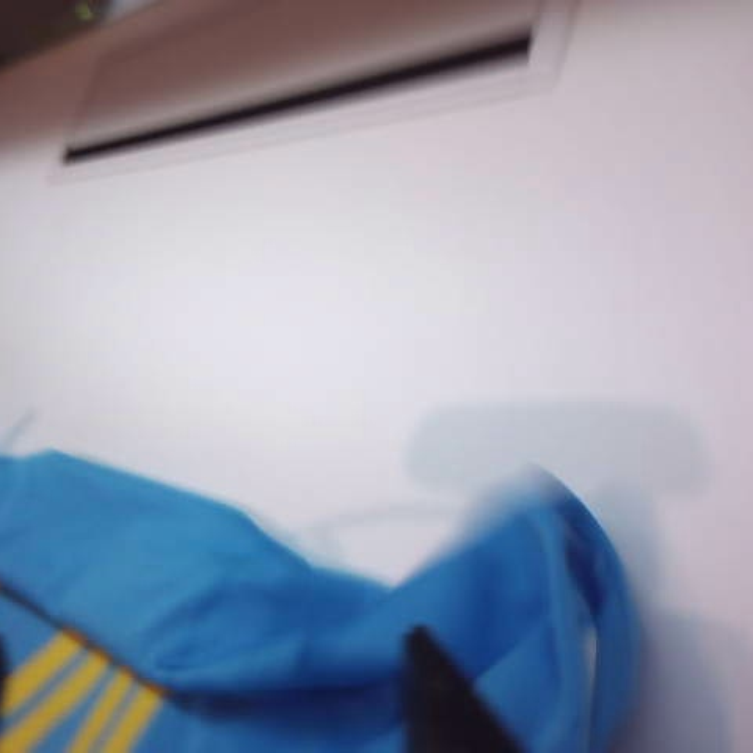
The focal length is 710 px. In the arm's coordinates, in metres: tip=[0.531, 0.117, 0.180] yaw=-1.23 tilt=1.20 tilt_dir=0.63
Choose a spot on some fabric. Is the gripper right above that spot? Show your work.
Fabric: at (157, 623)
Where the gripper would land: (504, 733)
Offset right in the picture: about -0.125 m
Offset up in the picture: about 0.040 m
Picture right, in the arm's axes = (cos(yaw), sin(yaw)) = (cos(-1.23), sin(-1.23)) = (0.334, -0.942)
Picture up, in the arm's axes = (-sin(yaw), cos(yaw)) = (0.942, 0.334)
Move = offset right * picture right + offset up * picture up = -0.125 * (0.334, -0.942) + 0.040 * (0.942, 0.334) = (-0.004, 0.131) m
Target = tip + move = (0.531, 0.117) + (-0.004, 0.131) = (0.527, 0.248) m
Length of the move = sqrt((-0.004)^2 + 0.131^2) = 0.131 m
Lined up (within 0.02 m)? 0.131 >= 0.02, so no
